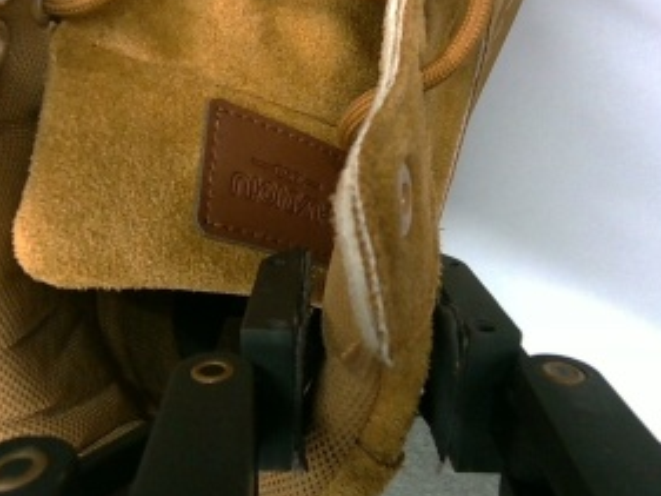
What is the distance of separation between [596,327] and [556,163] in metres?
0.07

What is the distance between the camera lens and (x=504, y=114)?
7.85 inches

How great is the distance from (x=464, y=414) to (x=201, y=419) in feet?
0.13

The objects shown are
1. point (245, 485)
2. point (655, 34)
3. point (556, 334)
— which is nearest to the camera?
point (245, 485)

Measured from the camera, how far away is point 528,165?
0.664 ft

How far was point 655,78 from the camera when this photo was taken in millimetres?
190

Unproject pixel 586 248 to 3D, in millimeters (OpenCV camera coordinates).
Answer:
(102, 0, 206)

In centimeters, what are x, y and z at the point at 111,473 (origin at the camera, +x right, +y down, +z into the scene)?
(-2.8, 2.9, 6.4)

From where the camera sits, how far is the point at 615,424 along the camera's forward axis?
0.06m

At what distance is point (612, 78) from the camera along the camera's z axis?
191 millimetres

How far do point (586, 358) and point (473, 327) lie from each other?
0.549ft

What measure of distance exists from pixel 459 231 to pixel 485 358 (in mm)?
142

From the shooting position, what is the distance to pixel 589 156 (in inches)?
7.82

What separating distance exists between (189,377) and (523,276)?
0.571 feet

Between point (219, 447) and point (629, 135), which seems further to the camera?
point (629, 135)

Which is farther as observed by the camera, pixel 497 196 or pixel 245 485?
pixel 497 196

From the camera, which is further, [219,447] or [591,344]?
[591,344]

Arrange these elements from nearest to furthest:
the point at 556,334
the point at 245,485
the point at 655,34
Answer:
the point at 245,485
the point at 655,34
the point at 556,334

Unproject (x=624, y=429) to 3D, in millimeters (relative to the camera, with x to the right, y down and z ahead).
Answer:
(35, 22, 61)

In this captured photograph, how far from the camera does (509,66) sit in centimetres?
19.5

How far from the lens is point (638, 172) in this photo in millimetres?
197

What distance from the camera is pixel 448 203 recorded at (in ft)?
0.69

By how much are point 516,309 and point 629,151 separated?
0.242ft
